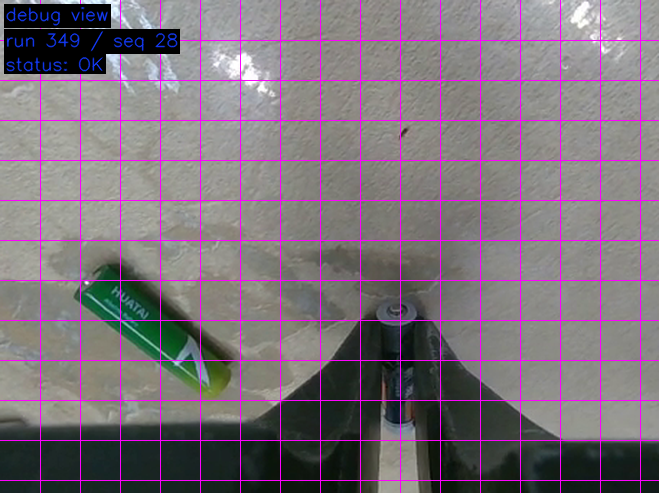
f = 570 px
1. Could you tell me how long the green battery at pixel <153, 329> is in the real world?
I'd say 4.3 centimetres.
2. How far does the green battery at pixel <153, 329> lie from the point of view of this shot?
Somewhere near 13.6 centimetres.
